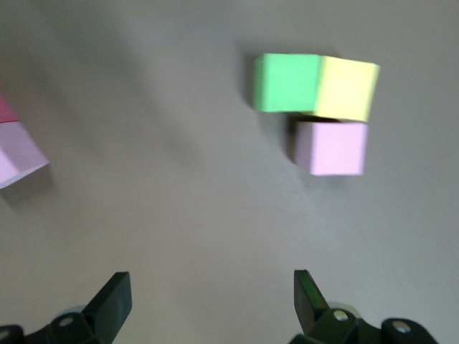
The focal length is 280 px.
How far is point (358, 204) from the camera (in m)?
0.401
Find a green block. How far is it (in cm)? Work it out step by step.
Location: (285, 77)
Endpoints: (286, 111), (287, 54)
Span in pixels = √((287 - 286)² + (111 - 54)²) = 57 px
Physical span ≈ 5.8 cm
Distance from the camera = focal length · physical span / span in pixels = 280 · 5.8 / 57 = 28.5 cm
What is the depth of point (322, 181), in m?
0.388
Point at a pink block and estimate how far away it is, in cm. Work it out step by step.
Location: (330, 148)
Endpoints: (295, 149), (364, 149)
Span in pixels = 364 - 295 = 69 px
Physical span ≈ 8.2 cm
Distance from the camera = focal length · physical span / span in pixels = 280 · 8.2 / 69 = 33.3 cm
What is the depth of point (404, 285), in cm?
44.3
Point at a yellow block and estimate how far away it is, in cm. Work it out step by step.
Location: (348, 80)
Endpoints: (341, 118), (351, 60)
Span in pixels = √((351 - 341)² + (118 - 60)²) = 59 px
Physical span ≈ 6.2 cm
Distance from the camera = focal length · physical span / span in pixels = 280 · 6.2 / 59 = 29.4 cm
